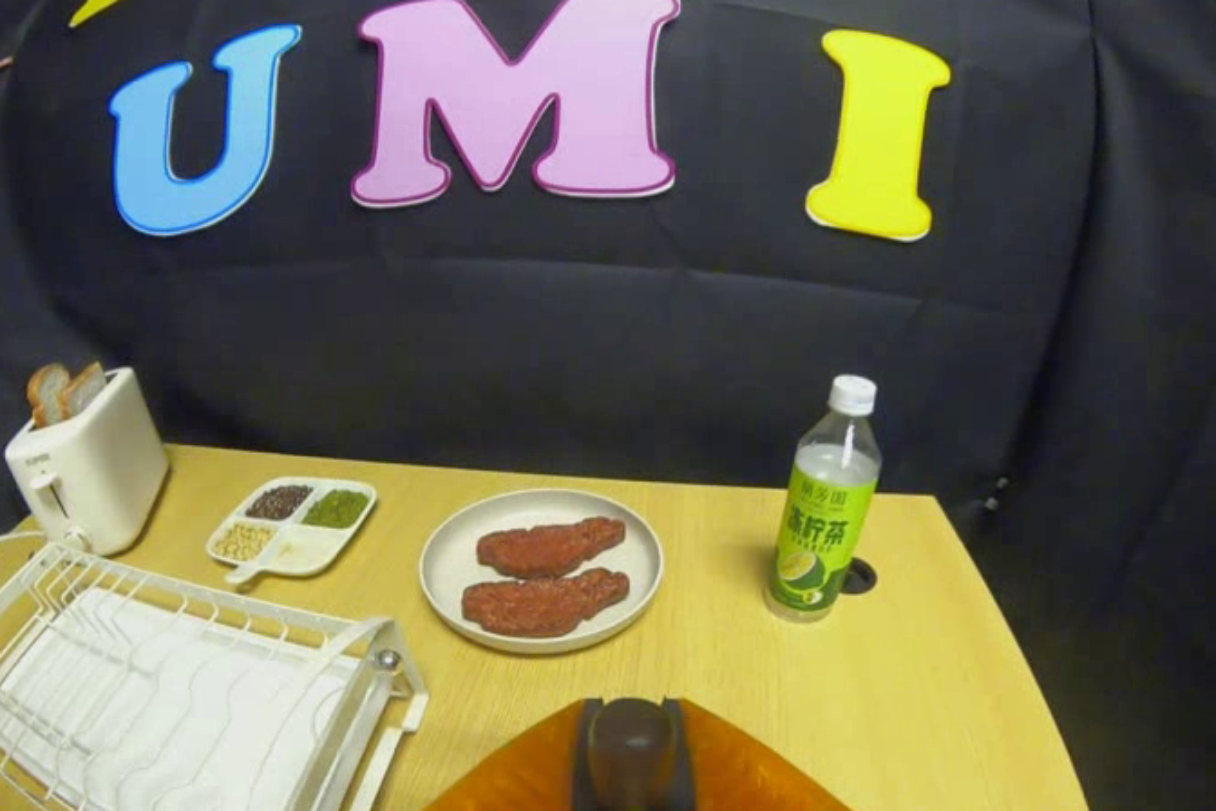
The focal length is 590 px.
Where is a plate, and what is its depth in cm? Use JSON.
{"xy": [518, 509], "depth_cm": 51.1}
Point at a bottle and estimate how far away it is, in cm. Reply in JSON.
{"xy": [838, 458], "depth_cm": 35.7}
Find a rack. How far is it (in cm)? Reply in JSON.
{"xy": [171, 703], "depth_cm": 29.0}
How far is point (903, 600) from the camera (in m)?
0.428
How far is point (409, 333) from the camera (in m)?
0.599
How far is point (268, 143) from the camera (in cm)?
46.1
